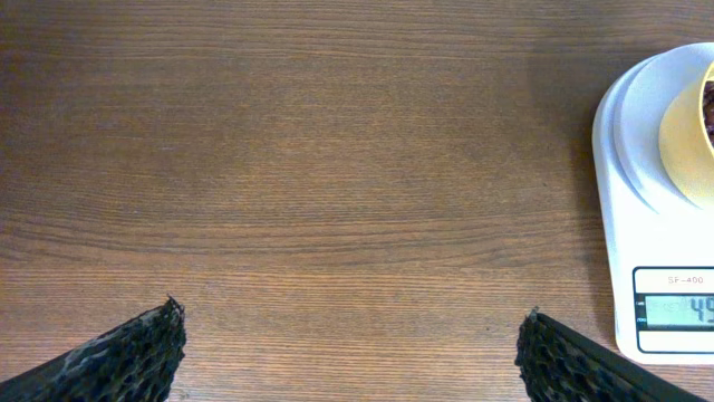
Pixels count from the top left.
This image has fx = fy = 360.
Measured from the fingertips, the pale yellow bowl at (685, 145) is 9.6 inches away.
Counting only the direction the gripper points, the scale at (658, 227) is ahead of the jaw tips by 5.5 inches.
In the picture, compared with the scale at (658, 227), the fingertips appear lower.
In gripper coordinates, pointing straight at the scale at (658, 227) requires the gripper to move down.
